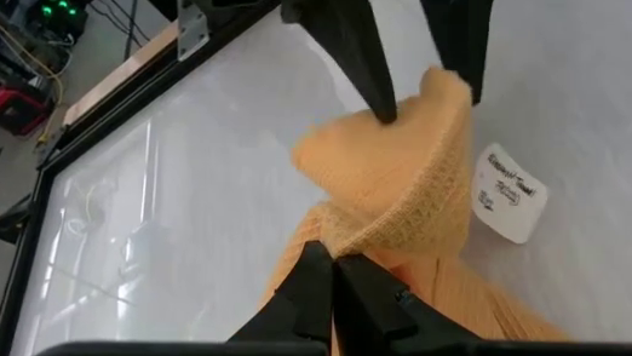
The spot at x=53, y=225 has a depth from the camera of 19.9in.
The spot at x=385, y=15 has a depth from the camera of 14.3in.
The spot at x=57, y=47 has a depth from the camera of 164.7in.
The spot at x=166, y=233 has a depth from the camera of 14.6in.
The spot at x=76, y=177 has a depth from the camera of 21.2in.
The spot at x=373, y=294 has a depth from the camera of 2.8in.
